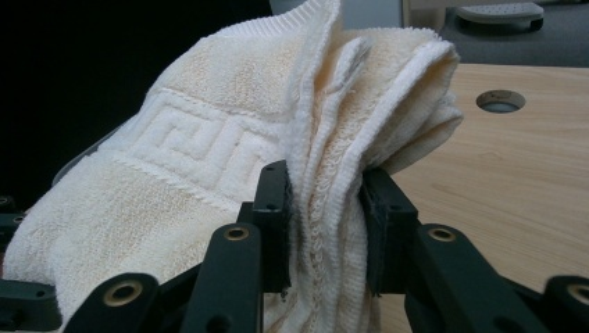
Distance between the point at x=454, y=193 and the point at x=481, y=250 please
[cm] Reply in plain English.
The vector from the point at x=454, y=193 to the point at x=481, y=250 has a length of 6.1 cm.
The point at x=459, y=255 and the point at x=517, y=132: which of them is farther from the lens? Reply in plain English.
As for the point at x=459, y=255 and the point at x=517, y=132, the farther away is the point at x=517, y=132.
How much distance separates the camera from the point at x=481, y=250? [cm] Reply in plain English.
The camera is separated from the point at x=481, y=250 by 24.0 cm.
camera-to-point at x=431, y=163 minus camera-to-point at x=399, y=64? [cm] Reply in plain English.
Along the optical axis, the point at x=431, y=163 is offset behind the point at x=399, y=64 by 23.4 cm.
